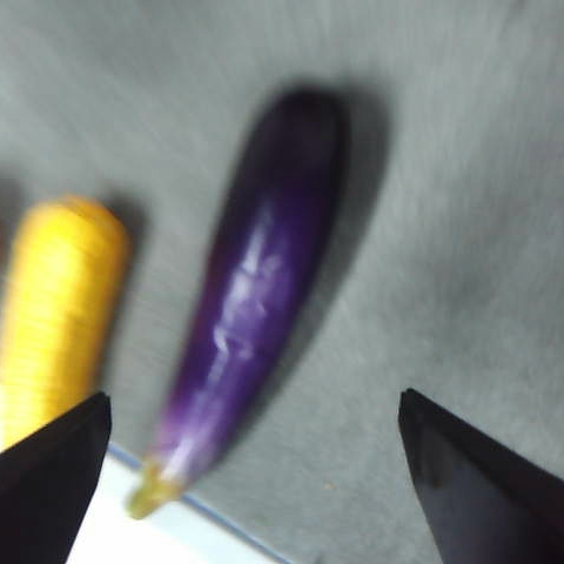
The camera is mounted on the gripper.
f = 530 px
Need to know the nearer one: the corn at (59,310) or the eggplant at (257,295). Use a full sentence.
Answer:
Checking the corn at (59,310) against the eggplant at (257,295), the one with less depth is the eggplant.
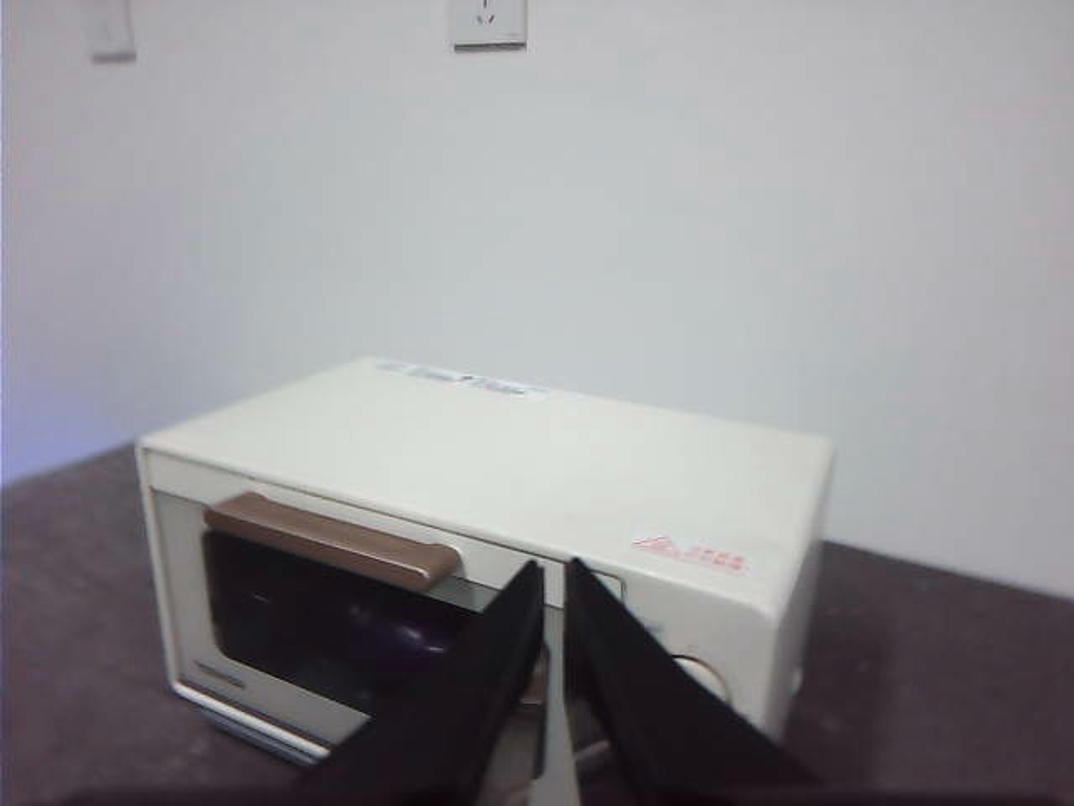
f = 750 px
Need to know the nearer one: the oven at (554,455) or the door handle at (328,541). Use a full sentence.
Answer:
Checking the oven at (554,455) against the door handle at (328,541), the one with less depth is the door handle.
